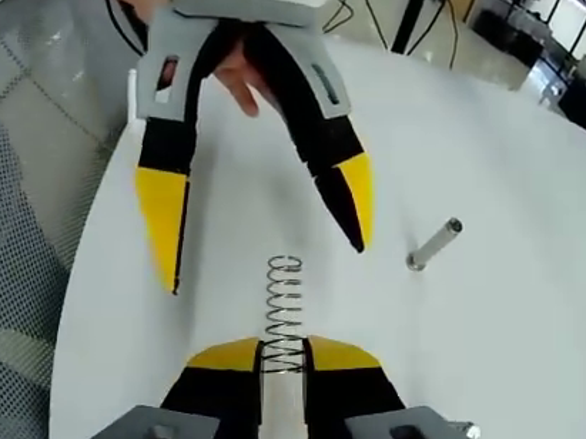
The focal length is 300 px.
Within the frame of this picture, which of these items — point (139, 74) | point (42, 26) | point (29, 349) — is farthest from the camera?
point (42, 26)

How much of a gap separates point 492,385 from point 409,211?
168 millimetres

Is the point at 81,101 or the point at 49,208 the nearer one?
the point at 49,208

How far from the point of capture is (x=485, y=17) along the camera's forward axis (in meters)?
3.12

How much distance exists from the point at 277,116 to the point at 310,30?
0.491 feet

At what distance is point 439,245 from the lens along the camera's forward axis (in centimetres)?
19.0

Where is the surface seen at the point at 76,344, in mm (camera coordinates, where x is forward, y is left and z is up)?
(149, 141, -85)

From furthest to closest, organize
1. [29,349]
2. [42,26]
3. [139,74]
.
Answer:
1. [42,26]
2. [29,349]
3. [139,74]

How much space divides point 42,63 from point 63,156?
97 millimetres

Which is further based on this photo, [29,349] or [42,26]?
[42,26]

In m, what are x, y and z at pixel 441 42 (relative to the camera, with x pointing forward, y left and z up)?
(2.730, -1.743, 2.000)

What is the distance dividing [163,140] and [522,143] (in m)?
0.50

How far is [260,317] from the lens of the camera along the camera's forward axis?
0.18m

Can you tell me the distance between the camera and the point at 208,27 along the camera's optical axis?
4.65 inches

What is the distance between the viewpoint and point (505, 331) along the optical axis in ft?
0.66

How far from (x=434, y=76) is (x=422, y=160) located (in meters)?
0.23

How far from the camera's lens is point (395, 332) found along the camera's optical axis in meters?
0.19

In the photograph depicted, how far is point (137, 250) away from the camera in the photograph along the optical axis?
0.636 ft

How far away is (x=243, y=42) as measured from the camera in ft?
0.49

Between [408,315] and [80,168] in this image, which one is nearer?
[408,315]

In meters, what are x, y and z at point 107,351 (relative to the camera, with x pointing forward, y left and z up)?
(0.153, 0.116, -0.086)

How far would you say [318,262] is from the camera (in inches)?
8.34
